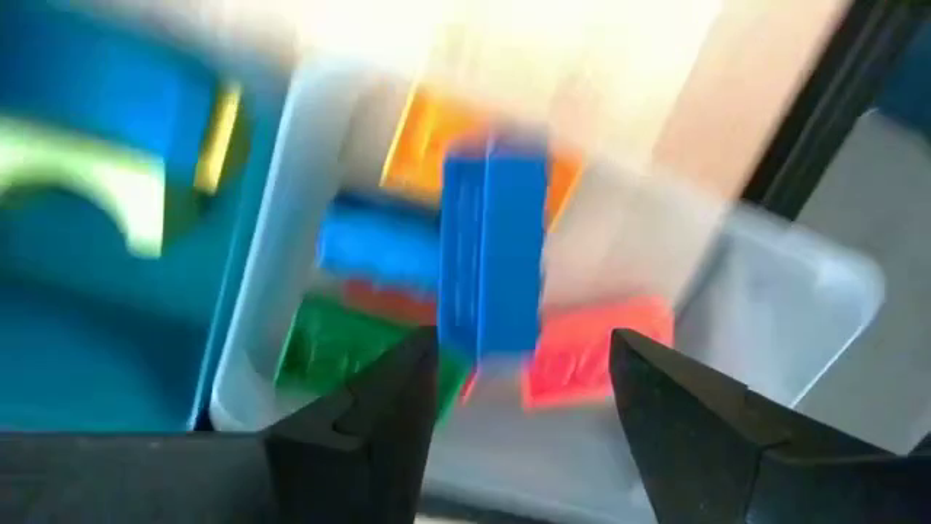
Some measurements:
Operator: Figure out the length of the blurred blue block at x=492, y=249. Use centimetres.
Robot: 5.9 cm
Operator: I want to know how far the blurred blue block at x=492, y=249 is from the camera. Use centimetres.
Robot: 12.6 cm
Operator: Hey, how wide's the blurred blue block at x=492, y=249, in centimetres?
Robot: 3.0 cm
